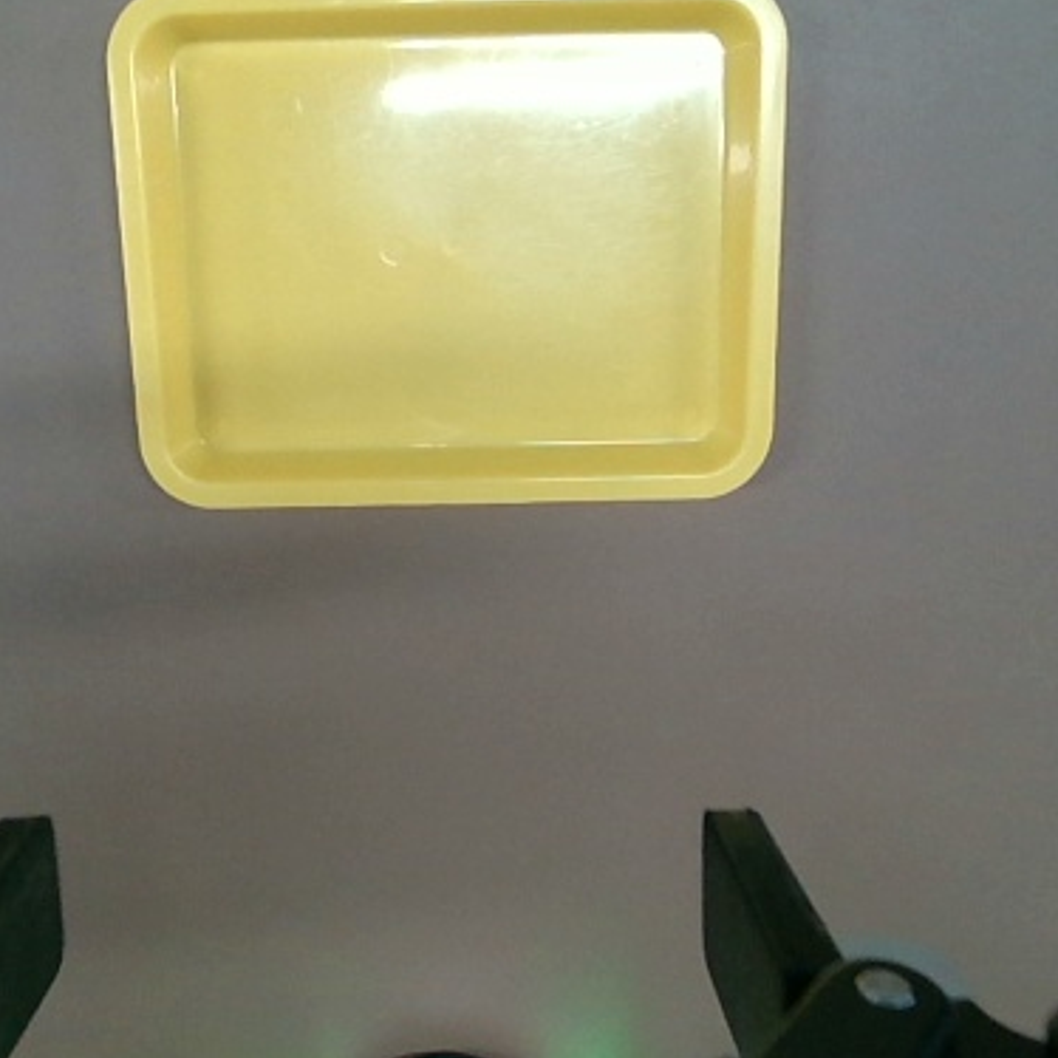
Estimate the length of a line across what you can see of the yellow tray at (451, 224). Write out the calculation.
Actual span: about 32.7 cm
Edge pixels: (126, 245), (777, 232)
Span in pixels = sqrt((777 - 126)^2 + (245 - 232)^2) = 651 px
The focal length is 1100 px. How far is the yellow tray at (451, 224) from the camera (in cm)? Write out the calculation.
Distance from the camera = focal length * actual span / span in pixels = 1100 * 32.7 / 651 = 55.3 cm
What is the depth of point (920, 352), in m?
0.580
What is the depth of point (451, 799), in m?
0.643
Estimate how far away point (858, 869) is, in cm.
64.6
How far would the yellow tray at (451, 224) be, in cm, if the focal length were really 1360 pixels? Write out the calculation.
Distance from the camera = focal length * actual span / span in pixels = 1360 * 32.7 / 651 = 68.3 cm
